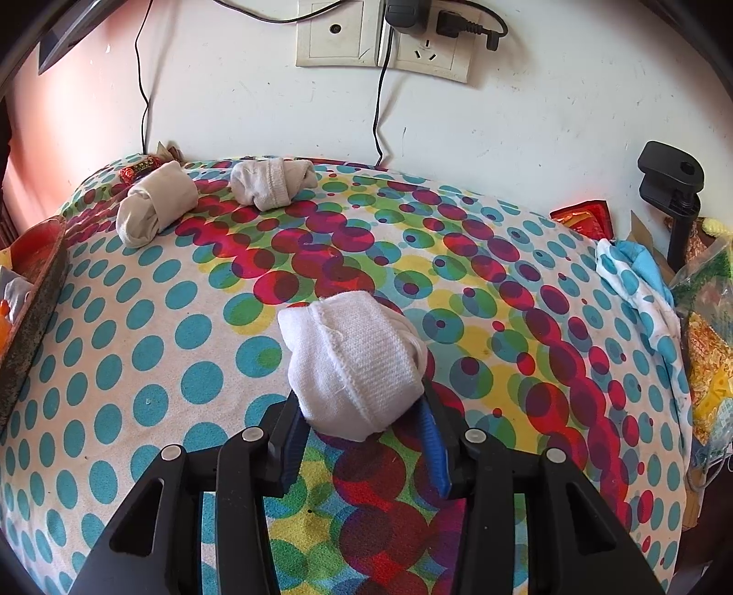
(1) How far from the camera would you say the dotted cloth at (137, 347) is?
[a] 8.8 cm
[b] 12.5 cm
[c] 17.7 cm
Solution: [b]
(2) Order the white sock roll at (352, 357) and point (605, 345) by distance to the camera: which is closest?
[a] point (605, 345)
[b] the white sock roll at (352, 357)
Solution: [b]
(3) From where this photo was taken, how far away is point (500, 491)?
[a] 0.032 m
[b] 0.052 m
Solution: [b]
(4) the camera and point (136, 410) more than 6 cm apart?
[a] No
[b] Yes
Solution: [b]
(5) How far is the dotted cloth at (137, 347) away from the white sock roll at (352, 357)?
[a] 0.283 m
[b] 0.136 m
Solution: [b]
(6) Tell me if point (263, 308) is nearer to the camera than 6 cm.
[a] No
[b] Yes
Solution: [a]
